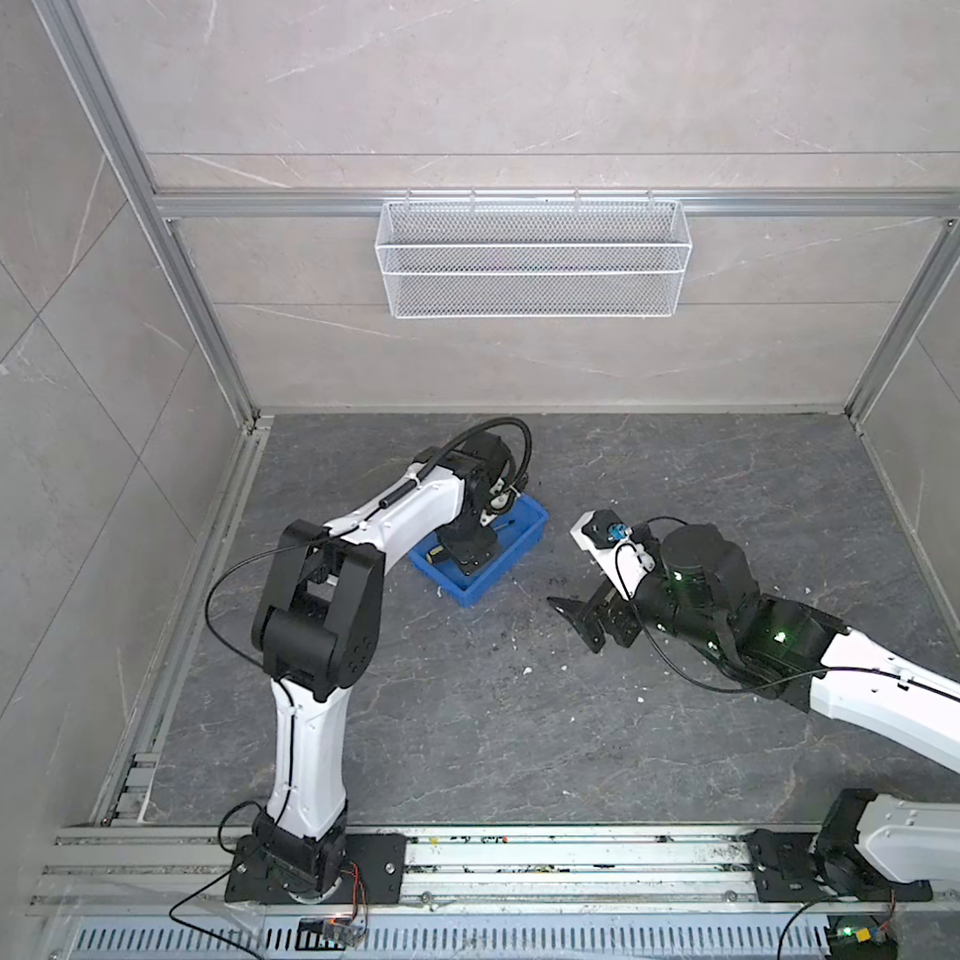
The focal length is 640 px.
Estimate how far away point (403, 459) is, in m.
1.163
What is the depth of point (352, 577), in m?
0.533
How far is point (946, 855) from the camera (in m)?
0.549
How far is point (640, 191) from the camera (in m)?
0.936
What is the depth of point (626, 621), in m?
0.666
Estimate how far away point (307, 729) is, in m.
0.578
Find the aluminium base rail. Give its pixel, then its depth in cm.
(495, 893), 74.0 cm
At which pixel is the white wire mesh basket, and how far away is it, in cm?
(473, 250), 92.9 cm
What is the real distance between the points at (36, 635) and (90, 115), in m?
0.653
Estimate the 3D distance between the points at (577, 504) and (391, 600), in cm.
34.6
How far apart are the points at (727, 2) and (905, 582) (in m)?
0.854
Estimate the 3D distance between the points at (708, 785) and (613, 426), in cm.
63.0
